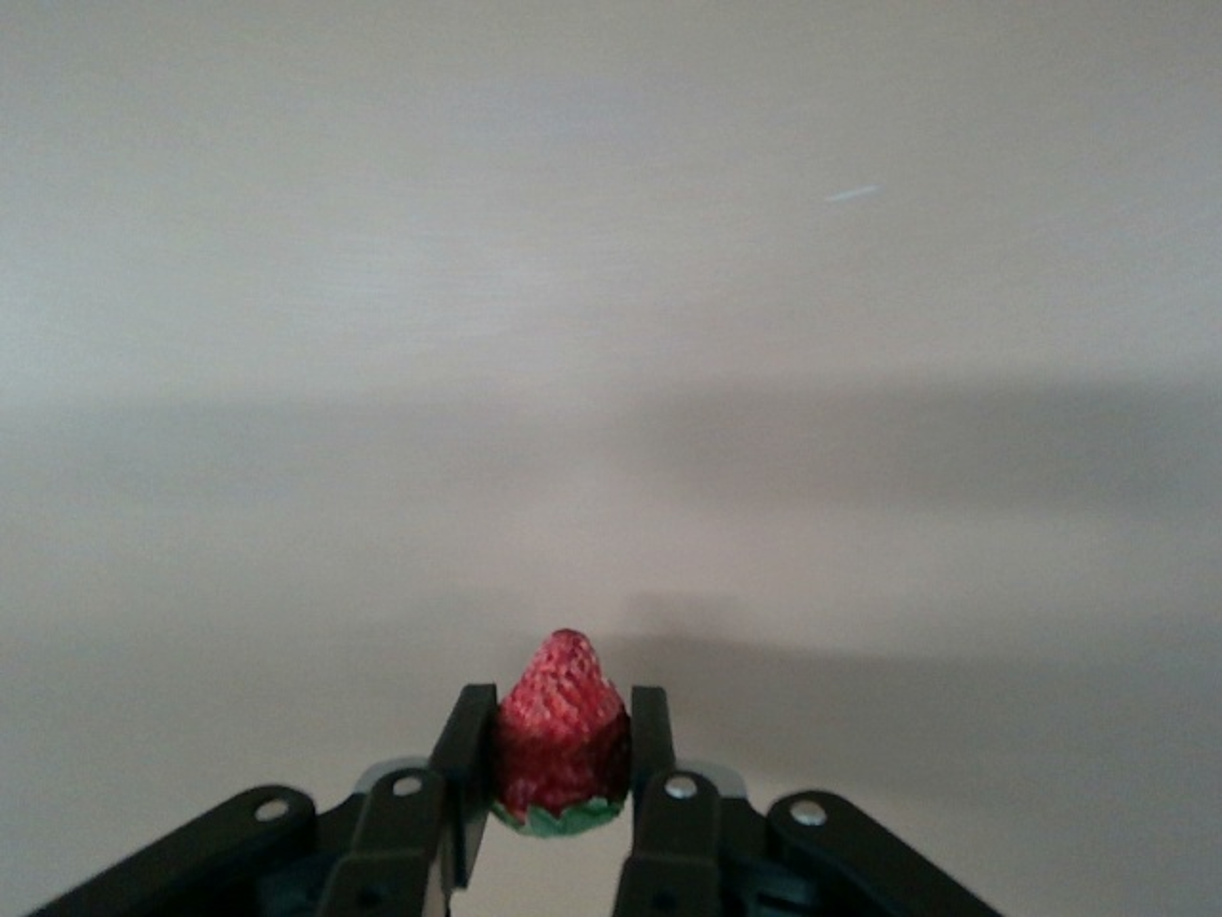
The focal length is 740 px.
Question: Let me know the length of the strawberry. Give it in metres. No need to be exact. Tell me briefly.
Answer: Looks like 0.04 metres.

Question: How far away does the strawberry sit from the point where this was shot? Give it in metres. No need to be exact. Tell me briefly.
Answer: Roughly 0.13 metres.

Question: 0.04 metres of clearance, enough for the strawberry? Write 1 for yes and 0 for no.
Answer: 1

